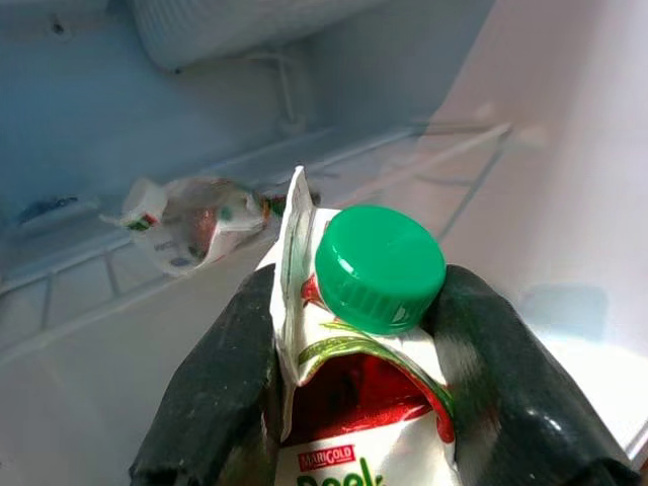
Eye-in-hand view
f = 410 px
How far from the camera would you say pixel 350,224 is? A rough figure will do.
3 inches
Tell me how far into the scene pixel 57,288 sits, measured from the camera.
A: 16 inches B: 4 inches C: 8 inches D: 30 inches
C
Estimate how far from the lens pixel 165,235 is.
A: 6 inches B: 10 inches
A
Depth check: which is nearer the camera, pixel 151,206 or pixel 616,366?
A: pixel 151,206 B: pixel 616,366
A
Compute the norm of the vector from pixel 477,129 to pixel 350,224.
A: 18 inches B: 11 inches
B
how far away is pixel 276,61 from the camera in this shot
A: 6 inches B: 8 inches C: 17 inches D: 12 inches
C
From this vantage point, how far off is pixel 477,129?
A: 20 inches B: 13 inches C: 8 inches D: 31 inches
B
